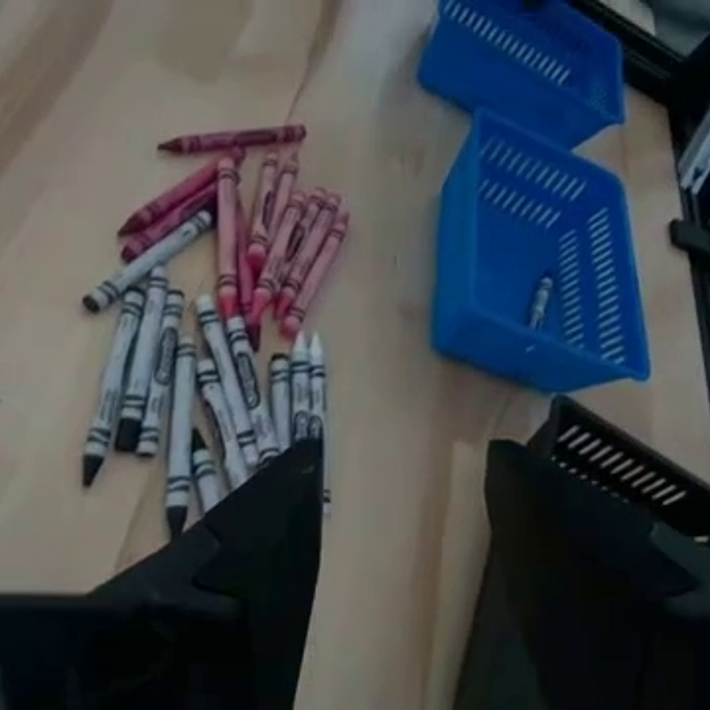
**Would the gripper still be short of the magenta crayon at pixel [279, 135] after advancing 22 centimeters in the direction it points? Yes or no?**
yes

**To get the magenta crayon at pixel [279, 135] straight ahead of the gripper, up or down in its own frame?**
up

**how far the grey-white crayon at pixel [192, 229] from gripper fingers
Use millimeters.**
239

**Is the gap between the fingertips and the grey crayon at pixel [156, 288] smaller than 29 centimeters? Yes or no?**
yes

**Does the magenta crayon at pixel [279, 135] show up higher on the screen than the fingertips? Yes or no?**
yes

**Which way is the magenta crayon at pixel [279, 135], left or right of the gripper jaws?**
left

